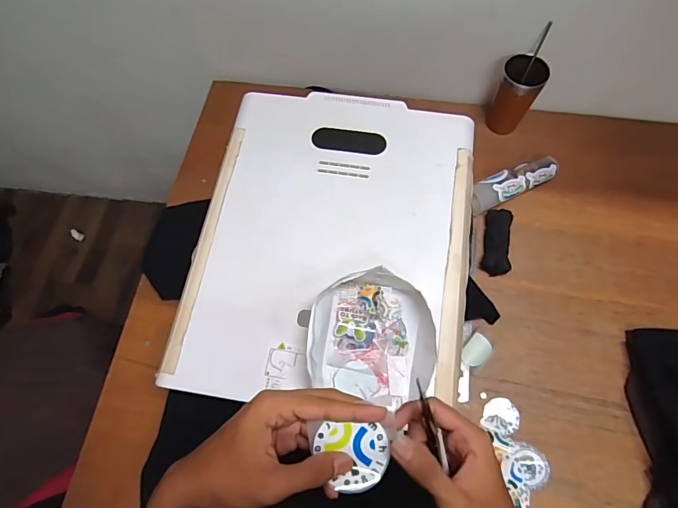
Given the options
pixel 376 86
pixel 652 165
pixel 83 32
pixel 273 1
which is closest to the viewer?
pixel 652 165

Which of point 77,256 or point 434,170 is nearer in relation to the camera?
point 434,170

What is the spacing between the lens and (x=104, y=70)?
1.636 meters

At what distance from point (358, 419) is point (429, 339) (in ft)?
0.765

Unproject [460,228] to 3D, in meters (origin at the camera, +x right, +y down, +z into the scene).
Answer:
(0.183, -0.038, 0.618)

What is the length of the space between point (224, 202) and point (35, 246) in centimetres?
149.5

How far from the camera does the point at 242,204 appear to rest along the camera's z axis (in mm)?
643

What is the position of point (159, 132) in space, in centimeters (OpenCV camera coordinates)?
(-77.8, -52.5, 177.9)

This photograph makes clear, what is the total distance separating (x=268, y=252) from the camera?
0.617 meters

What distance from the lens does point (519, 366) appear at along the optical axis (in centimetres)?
69.1

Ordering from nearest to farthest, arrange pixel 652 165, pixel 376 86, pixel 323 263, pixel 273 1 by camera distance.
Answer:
pixel 323 263, pixel 652 165, pixel 376 86, pixel 273 1

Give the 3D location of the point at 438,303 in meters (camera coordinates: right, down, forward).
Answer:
(0.139, 0.069, 0.574)

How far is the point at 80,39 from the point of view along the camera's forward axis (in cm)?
156.6

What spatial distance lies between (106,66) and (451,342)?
1.751m

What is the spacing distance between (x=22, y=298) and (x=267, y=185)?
1498mm

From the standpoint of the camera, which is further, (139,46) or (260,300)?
(139,46)

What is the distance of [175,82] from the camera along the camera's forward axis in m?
1.810

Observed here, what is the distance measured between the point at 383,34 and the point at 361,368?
1073 millimetres

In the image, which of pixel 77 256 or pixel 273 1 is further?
pixel 273 1

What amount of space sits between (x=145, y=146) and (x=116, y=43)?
1.320 feet

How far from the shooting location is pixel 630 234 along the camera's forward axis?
786 mm

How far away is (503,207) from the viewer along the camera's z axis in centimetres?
80.9

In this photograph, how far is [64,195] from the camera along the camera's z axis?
1792 mm
